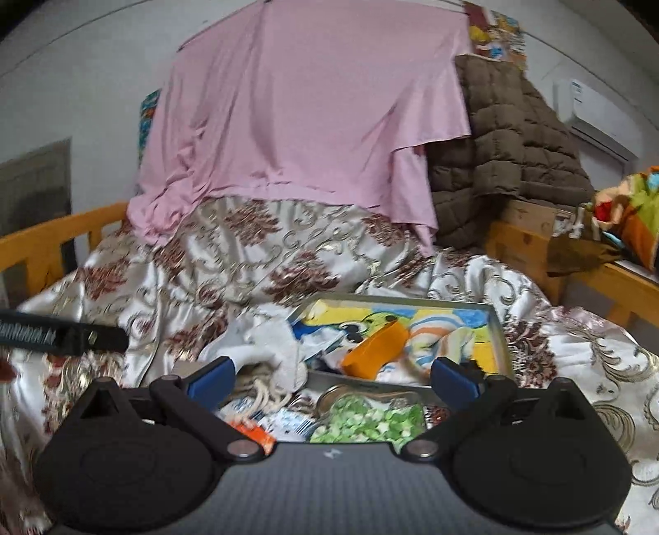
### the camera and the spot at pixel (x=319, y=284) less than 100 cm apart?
Yep.

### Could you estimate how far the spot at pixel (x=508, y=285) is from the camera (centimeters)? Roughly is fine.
About 55 cm.

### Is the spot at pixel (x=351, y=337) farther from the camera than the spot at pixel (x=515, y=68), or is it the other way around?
The spot at pixel (x=515, y=68).

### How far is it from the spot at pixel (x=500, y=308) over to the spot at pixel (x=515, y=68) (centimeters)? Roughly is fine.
About 81 cm.

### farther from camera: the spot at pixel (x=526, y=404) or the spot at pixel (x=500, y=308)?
The spot at pixel (x=500, y=308).

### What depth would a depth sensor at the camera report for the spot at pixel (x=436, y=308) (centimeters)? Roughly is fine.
About 56 cm.

